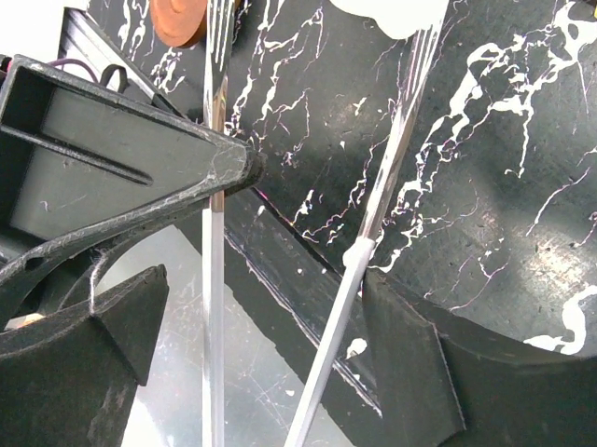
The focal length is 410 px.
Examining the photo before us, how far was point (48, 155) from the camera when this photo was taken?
131 mm

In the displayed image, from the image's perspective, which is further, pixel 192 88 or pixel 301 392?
pixel 192 88

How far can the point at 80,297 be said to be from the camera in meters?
0.182

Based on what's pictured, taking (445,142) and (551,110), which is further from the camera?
(445,142)

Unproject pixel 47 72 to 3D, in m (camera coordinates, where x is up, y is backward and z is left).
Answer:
(0.047, -0.122, 0.078)

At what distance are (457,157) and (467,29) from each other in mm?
87

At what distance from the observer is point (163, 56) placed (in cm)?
50.1

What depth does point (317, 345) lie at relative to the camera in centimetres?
40.6

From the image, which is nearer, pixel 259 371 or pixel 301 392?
pixel 301 392

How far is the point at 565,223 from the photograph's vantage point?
0.849ft

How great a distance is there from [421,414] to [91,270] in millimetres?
150

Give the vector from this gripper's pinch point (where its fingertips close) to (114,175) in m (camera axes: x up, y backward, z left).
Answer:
(0.035, 0.017, 0.047)

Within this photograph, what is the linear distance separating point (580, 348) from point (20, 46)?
81.5cm

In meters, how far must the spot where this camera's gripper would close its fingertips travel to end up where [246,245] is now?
0.306

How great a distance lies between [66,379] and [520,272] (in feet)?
0.924

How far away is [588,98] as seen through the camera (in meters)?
0.244

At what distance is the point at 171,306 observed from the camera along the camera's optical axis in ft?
1.859

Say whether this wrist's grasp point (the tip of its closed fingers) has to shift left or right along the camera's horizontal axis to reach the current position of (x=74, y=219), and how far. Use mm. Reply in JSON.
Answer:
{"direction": "left", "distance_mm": 61}

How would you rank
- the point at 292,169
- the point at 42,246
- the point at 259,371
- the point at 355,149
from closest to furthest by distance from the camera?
the point at 42,246
the point at 355,149
the point at 292,169
the point at 259,371

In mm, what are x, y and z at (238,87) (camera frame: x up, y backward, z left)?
(144, -425, 64)

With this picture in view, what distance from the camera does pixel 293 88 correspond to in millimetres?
380

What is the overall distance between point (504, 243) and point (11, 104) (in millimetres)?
286

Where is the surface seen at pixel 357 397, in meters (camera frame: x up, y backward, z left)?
(-0.163, -0.378, -0.055)

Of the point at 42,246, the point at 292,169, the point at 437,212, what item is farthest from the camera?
the point at 292,169

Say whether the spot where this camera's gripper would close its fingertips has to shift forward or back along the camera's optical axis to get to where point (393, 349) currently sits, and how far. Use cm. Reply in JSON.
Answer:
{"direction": "back", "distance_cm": 4.1}

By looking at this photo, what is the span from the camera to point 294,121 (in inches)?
15.12

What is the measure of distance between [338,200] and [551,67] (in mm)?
181
